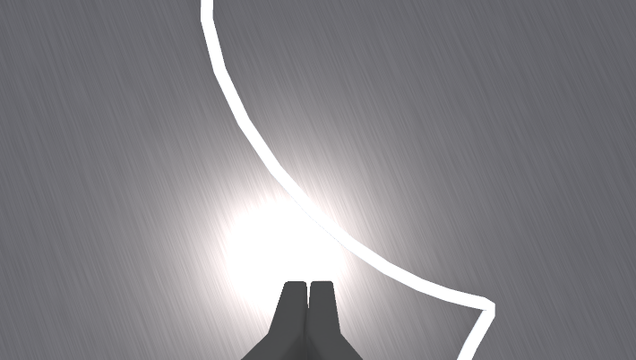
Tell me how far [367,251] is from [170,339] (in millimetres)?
78

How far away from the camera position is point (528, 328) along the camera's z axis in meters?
0.219

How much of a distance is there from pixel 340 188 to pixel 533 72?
9.4 centimetres

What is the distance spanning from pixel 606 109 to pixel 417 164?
0.275 feet

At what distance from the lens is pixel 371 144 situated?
223 millimetres

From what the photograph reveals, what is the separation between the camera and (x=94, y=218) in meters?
0.210

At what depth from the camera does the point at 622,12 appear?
24.0cm

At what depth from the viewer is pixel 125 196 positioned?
8.34 inches

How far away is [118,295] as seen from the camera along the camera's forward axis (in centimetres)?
20.7

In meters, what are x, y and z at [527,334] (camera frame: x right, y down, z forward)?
(0.080, 0.059, 0.218)

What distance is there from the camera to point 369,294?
215 millimetres

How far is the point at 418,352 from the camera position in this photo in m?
0.214

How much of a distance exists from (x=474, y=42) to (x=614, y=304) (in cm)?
11.8

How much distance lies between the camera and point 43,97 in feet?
0.702

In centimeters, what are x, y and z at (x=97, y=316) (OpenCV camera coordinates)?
(-7.9, 4.9, 20.5)

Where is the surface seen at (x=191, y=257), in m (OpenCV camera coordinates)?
(-0.047, 0.029, 0.211)
